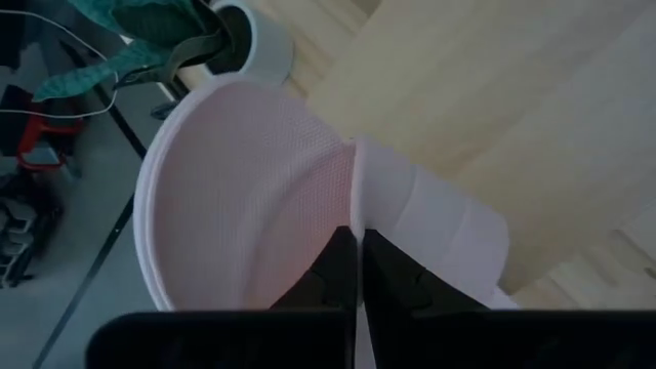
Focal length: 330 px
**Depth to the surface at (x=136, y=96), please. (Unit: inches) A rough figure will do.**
76 in.

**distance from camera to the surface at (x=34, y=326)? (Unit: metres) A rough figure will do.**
2.77 m.

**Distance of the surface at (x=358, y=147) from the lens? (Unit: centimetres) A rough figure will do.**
13 cm.

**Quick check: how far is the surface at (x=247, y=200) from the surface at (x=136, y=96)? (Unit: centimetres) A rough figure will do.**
219 cm.

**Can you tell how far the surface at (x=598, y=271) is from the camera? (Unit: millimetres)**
297 mm.

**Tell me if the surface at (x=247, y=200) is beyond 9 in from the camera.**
No.

